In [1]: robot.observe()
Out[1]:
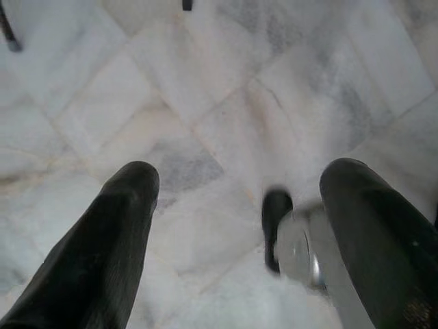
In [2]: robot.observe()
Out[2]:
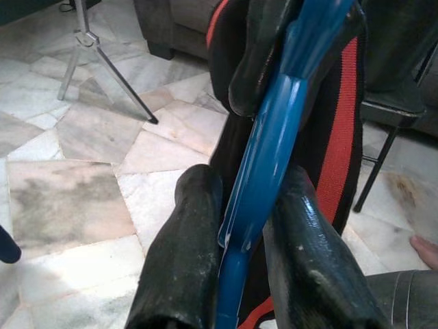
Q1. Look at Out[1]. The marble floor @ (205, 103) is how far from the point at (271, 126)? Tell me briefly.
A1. approx 6.5 inches

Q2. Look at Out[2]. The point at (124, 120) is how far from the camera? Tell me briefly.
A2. It's 43.7 inches away.

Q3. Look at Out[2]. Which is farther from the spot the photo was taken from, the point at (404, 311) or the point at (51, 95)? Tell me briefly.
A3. The point at (51, 95).

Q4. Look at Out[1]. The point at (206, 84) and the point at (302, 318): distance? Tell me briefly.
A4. It's about 22.9 inches.

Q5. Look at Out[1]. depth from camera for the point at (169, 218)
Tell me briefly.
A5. I'd estimate 25.3 inches.

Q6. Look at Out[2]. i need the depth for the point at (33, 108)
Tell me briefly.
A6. Approximately 43.0 inches.

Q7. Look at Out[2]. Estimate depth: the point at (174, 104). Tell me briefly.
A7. It's 47.8 inches away.

